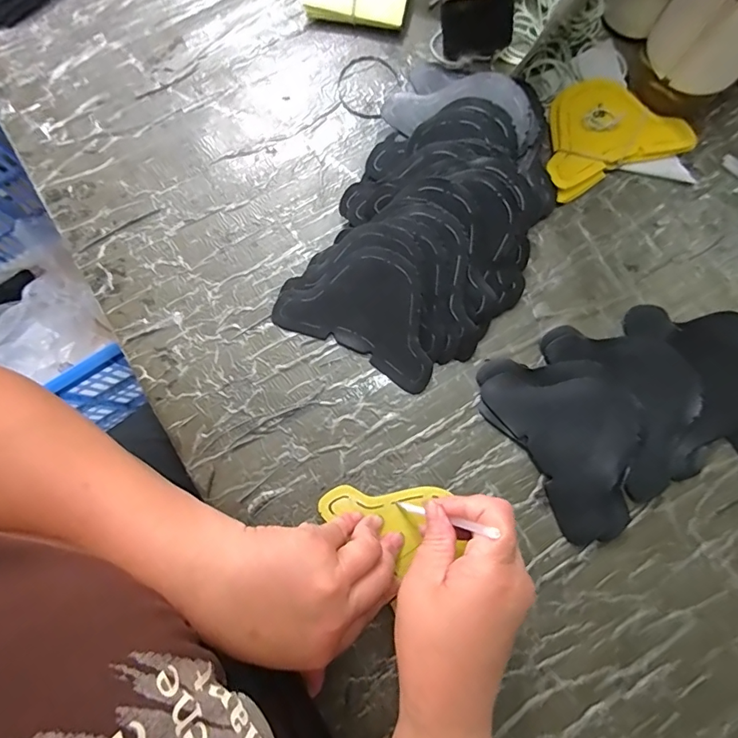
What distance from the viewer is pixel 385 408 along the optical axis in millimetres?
358

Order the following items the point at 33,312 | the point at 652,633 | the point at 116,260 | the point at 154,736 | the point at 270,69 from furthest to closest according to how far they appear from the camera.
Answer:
1. the point at 33,312
2. the point at 270,69
3. the point at 116,260
4. the point at 652,633
5. the point at 154,736

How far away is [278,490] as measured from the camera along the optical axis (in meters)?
0.343

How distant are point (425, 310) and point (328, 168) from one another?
0.156 metres

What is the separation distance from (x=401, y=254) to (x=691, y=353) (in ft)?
0.780

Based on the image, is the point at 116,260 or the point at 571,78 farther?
the point at 571,78

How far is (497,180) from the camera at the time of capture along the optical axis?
345 mm

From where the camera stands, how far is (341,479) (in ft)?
1.140

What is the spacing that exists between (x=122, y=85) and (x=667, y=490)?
56.6 centimetres

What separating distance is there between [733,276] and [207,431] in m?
0.449

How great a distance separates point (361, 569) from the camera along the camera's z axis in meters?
0.282

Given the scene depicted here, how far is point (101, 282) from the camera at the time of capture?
36.8 centimetres

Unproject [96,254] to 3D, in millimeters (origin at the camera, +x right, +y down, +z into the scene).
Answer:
(-224, -94, 376)

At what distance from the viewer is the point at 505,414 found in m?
0.353

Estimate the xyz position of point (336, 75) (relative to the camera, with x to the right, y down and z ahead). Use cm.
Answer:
(-2.9, -26.5, 41.3)

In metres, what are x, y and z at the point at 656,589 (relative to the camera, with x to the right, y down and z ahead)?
(0.210, 0.162, 0.334)

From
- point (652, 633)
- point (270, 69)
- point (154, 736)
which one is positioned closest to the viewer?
point (154, 736)

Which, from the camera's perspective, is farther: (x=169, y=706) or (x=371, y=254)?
(x=371, y=254)

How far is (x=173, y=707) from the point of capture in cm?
20.8

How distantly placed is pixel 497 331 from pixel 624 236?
0.458 ft

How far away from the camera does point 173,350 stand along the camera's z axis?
0.361 meters

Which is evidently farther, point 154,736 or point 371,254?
point 371,254

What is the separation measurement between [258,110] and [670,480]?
0.458m
